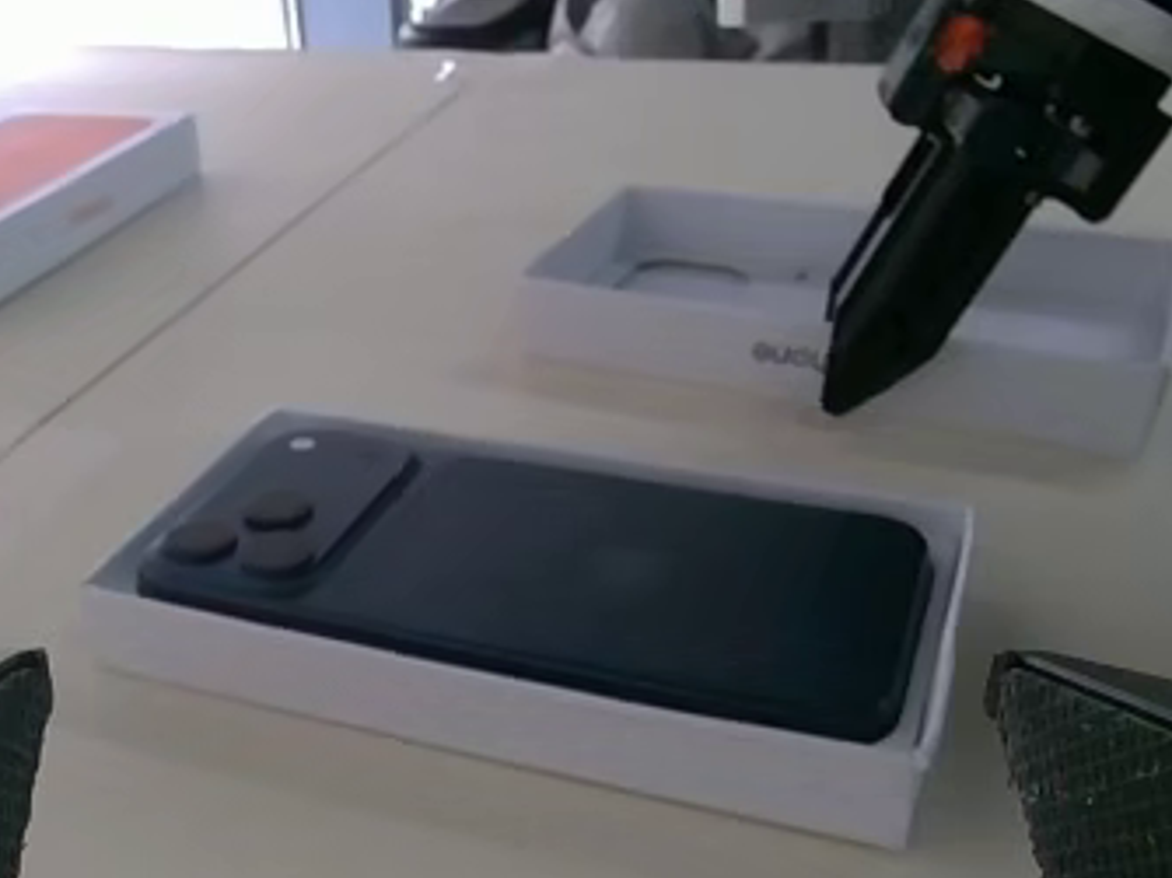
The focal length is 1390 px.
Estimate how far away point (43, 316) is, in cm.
46.9
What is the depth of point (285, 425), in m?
0.340
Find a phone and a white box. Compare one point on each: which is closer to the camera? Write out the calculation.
Phone: at (732, 606), depth ≈ 26.4 cm
White box: at (802, 781), depth ≈ 23.5 cm
Compare the depths: 23.5 < 26.4
Answer: white box
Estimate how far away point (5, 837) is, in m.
0.092
